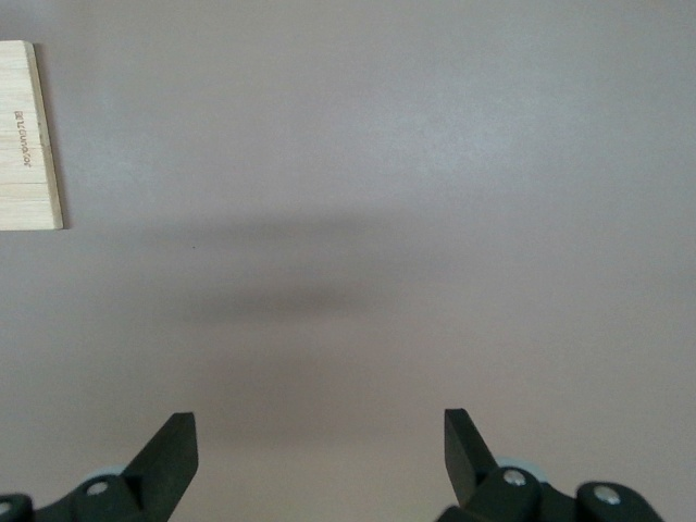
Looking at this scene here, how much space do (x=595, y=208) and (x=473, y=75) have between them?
8.82 inches

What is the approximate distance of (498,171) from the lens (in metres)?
0.524

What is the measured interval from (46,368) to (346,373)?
465 mm

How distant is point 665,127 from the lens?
0.497m

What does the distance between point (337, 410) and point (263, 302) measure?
0.629 feet

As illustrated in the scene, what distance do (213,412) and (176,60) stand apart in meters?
0.494

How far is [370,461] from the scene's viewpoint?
62.7cm

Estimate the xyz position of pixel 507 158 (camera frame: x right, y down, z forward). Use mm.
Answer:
(194, -130, 520)

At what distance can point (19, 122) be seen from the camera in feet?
1.773

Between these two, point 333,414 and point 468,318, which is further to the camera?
point 333,414

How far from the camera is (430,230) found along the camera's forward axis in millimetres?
548

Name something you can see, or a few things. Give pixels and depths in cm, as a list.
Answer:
- cutting board (27, 136): 54.4 cm

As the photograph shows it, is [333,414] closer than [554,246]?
No

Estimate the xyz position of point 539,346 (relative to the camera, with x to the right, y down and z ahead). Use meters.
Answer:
(0.256, 0.113, 0.567)

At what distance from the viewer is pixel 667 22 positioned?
0.474 metres

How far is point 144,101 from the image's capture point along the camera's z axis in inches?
21.39

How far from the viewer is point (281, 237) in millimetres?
567
